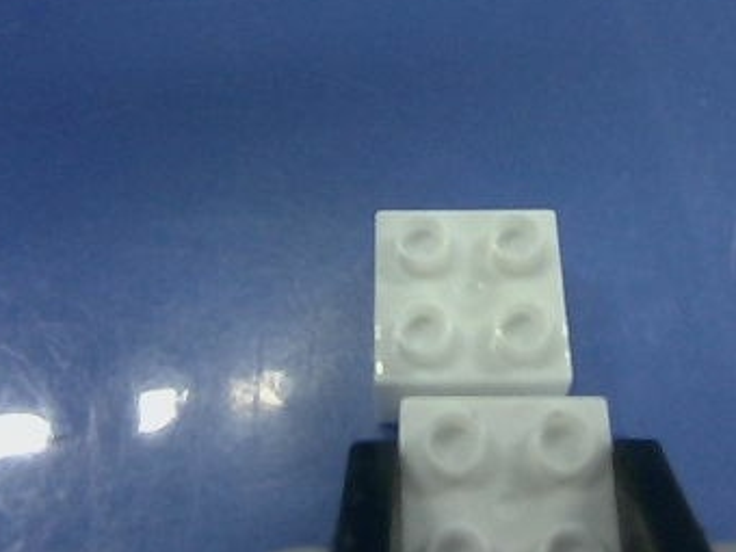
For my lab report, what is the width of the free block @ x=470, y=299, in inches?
~1.2 in

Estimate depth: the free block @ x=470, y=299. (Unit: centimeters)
~16.7 cm

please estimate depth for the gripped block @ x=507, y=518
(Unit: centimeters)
~14.2 cm

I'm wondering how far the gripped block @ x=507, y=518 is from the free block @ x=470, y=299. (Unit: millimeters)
~37 mm

